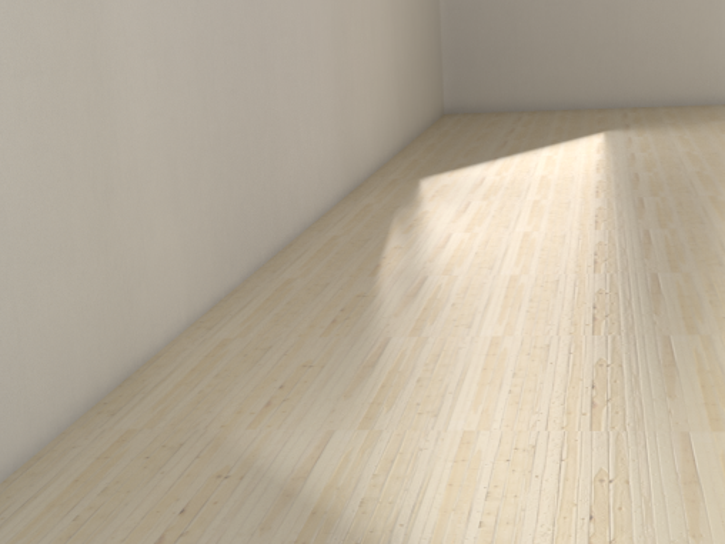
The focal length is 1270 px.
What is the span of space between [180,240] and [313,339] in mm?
594

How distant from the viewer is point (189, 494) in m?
2.92

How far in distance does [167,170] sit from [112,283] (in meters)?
0.62

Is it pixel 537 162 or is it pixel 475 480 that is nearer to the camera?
pixel 475 480

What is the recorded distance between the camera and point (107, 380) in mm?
3723

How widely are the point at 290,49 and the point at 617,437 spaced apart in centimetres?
330

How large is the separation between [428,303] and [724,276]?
1.14 metres

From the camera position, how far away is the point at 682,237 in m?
5.48

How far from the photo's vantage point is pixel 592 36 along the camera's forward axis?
11244mm

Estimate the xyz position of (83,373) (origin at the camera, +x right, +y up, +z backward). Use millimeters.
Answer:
(-775, -281, -3552)

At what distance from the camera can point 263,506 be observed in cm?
283

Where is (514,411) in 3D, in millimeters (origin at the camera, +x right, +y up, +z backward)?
(404, -371, -3351)

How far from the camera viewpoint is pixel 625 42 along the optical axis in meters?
11.2

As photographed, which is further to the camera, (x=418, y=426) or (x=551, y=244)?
(x=551, y=244)

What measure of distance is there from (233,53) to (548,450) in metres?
2.53

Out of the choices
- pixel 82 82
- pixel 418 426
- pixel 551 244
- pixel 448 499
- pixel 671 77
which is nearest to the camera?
pixel 448 499

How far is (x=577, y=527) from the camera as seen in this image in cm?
262

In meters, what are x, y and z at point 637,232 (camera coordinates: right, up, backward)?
(1.24, 0.18, -5.66)

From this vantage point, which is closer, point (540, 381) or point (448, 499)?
point (448, 499)

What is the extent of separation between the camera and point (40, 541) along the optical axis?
272 centimetres

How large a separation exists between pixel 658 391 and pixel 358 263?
6.85 feet

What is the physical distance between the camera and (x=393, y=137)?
28.8ft

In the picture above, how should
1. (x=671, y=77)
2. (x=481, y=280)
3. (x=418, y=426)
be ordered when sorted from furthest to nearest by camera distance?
(x=671, y=77) > (x=481, y=280) > (x=418, y=426)
